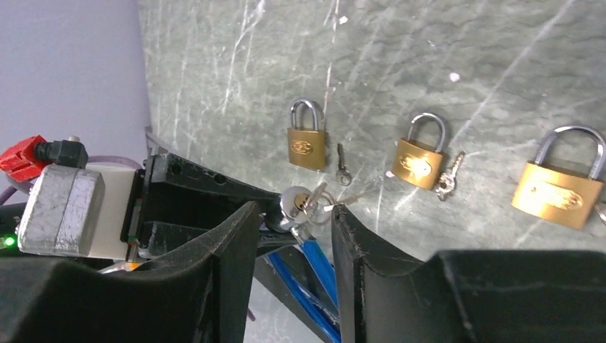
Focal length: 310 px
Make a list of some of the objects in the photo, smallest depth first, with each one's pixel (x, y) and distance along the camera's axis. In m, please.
1. brass padlock: [569, 201], 0.179 m
2. brass padlock: [419, 167], 0.240 m
3. brass padlock: [306, 148], 0.322 m

